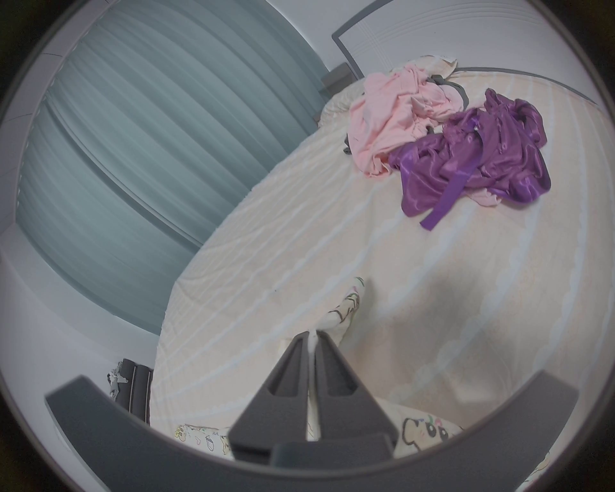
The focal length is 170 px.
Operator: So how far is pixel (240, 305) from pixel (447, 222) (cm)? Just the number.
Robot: 38.8
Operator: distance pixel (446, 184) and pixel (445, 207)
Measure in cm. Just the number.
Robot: 2.8
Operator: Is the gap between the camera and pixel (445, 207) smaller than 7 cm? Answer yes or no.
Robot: No
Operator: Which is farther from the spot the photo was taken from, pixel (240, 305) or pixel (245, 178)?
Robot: pixel (245, 178)
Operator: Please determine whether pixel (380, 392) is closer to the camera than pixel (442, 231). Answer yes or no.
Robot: Yes
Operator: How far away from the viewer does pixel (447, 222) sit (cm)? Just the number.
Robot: 16.1
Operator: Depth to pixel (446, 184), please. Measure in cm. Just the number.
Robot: 15.8
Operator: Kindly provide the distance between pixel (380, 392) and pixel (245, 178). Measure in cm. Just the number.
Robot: 131.2
